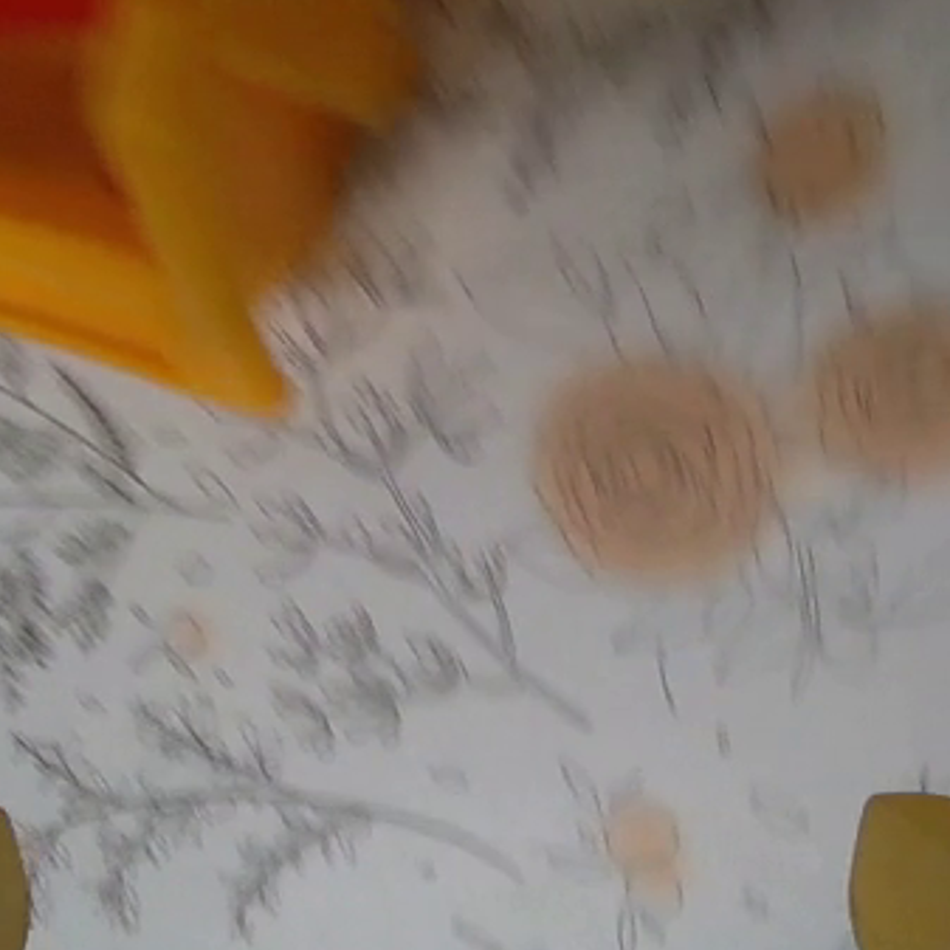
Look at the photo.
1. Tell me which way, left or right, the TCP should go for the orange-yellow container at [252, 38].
left
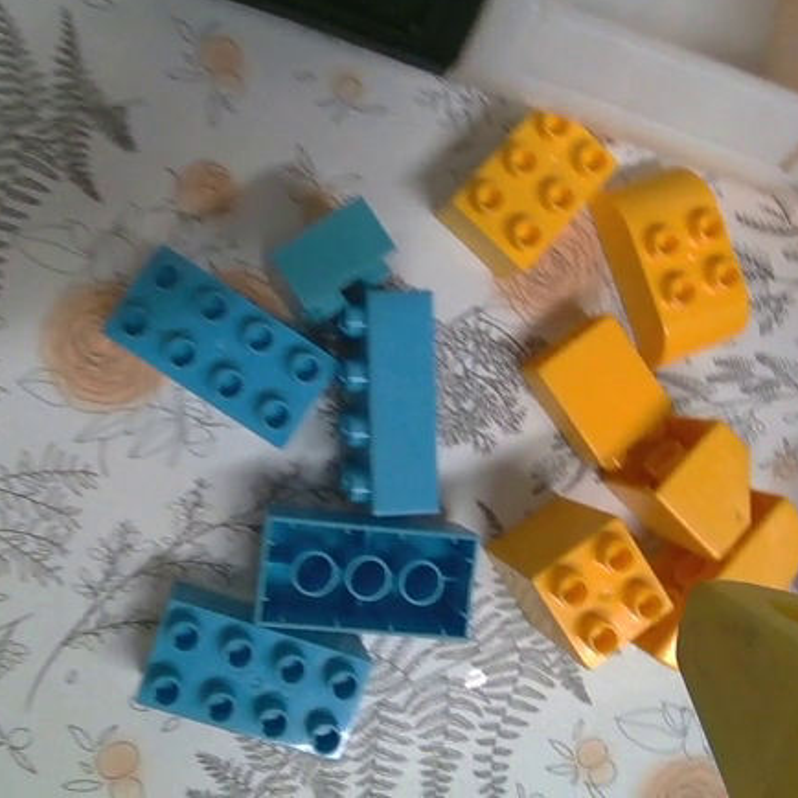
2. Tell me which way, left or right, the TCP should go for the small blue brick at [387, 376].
right
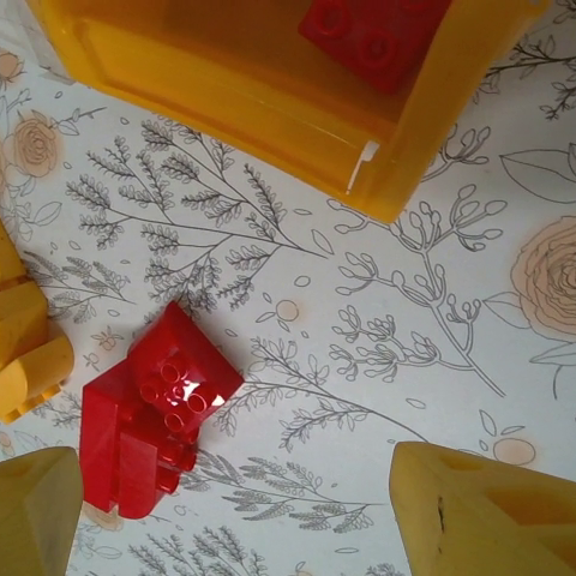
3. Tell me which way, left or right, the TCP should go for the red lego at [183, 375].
left
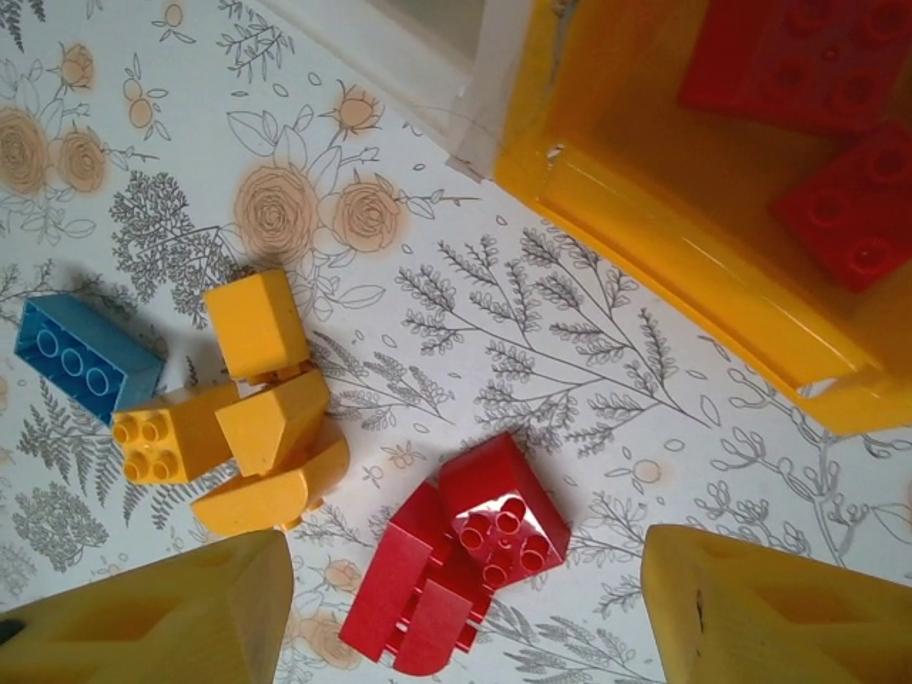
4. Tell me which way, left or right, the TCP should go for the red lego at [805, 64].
right
